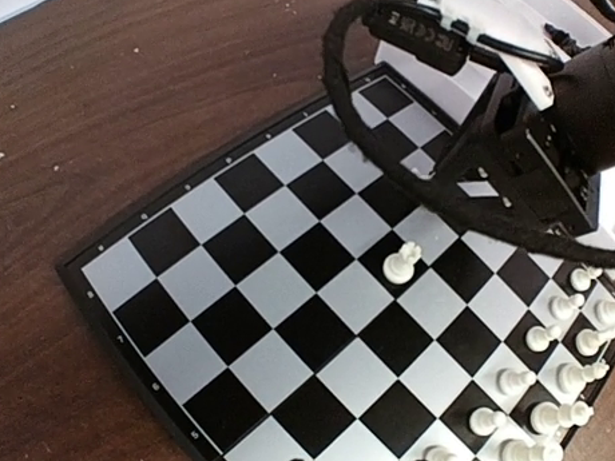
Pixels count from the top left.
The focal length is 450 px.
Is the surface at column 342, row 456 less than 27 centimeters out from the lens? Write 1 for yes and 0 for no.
1
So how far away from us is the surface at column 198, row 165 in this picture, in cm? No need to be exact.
28 centimeters.
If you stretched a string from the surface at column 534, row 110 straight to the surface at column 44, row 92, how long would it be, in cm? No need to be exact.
34 centimeters.
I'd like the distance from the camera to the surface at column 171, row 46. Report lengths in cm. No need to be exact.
34 centimeters.
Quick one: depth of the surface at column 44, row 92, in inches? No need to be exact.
12 inches.
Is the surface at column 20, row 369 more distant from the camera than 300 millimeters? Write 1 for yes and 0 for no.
0
